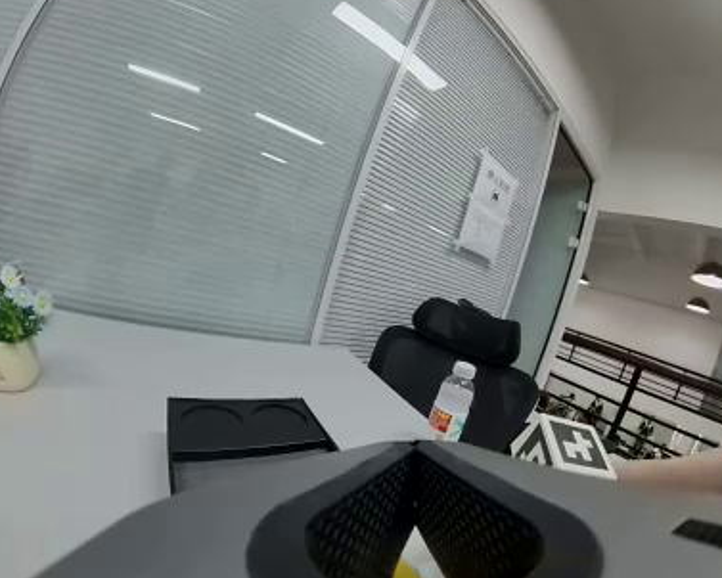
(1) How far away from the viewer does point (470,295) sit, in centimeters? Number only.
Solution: 138.8
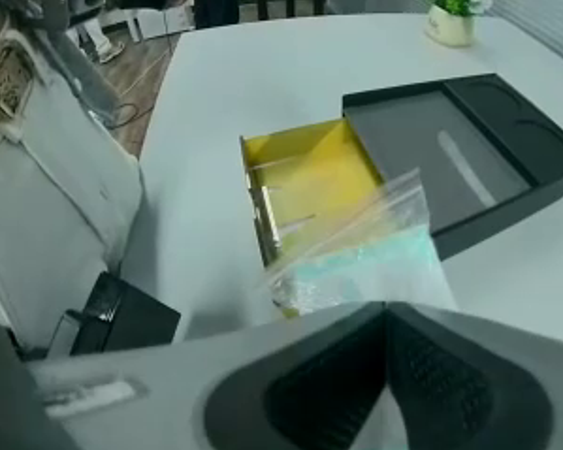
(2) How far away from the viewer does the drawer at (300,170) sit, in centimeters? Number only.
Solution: 35.0
